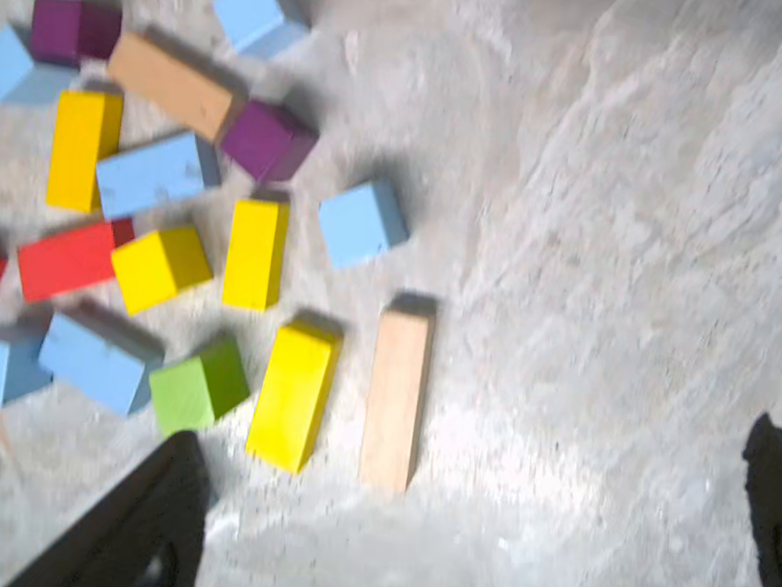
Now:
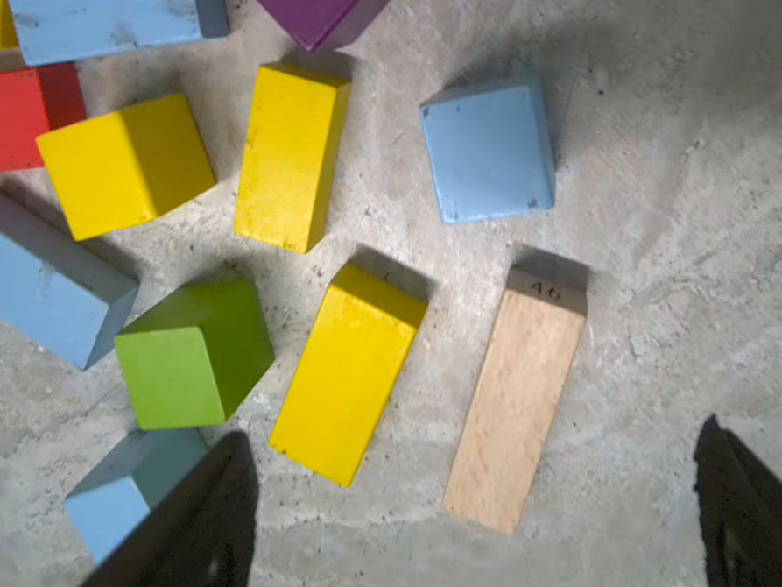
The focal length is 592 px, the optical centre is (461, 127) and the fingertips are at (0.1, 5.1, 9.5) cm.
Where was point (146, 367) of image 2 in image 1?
[168, 398]
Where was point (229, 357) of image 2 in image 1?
[219, 388]
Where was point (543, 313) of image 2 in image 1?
[404, 324]
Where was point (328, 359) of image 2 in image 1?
[280, 378]
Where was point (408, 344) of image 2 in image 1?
[329, 363]
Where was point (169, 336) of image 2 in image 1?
[183, 371]
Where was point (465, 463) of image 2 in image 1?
[369, 439]
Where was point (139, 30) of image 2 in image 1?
[170, 188]
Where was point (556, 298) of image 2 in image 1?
[412, 314]
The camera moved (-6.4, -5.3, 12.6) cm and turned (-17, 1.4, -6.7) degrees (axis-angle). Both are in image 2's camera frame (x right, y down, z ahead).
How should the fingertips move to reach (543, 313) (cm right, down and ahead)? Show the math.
In image 1: (404, 324)
Lens distortion: small
With the camera's turn undone = (404, 324) rotated by (17, -1.4, 6.7) degrees = (381, 134)
Disparity in y = 134 − 313 = -179 px
Pixels from centre = 134 − 127 = 7 px
Depth = (focal length × move down − pixels from centre × move ahead) ÷ disparity = (592 × (-5.3) − 7 × 12.6) ÷ (-179) = (-3137.6 − 88.2) ÷ (-179) = -3225.8 ÷ (-179) = 18.0 cm
Right of the camera ≈ 2.5 cm
Down from the camera ≈ 5.3 cm
From the fingertips = (right, down, depth) − fingertips = (2.5, 5.3, 18.0) − (0.1, 5.1, 9.5) = (2.4, 0.2, 8.5) cm
Between the fingers? no
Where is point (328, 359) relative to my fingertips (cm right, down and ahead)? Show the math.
In image 1: (280, 378)
Lens distortion: small
With the camera's turn undone = (280, 378) rotated by (17, -1.4, 6.7) degrees = (261, 169)
Disparity in y = 169 − 359 = -190 px
Pixels from centre = 169 − 127 = 42 px
Depth = (focal length × move down − pixels from centre × move ahead) ÷ disparity = (592 × (-5.3) − 42 × 12.6) ÷ (-190) = (-3137.6 − 529.2) ÷ (-190) = -3666.8 ÷ (-190) = 19.3 cm
Right of the camera ≈ -4.3 cm
Down from the camera ≈ 7.1 cm
From the fingertips = (right, down, depth) − fingertips = (-4.3, 7.1, 19.3) − (0.1, 5.1, 9.5) = (-4.4, 2.0, 9.8) cm
Between the fingers? no
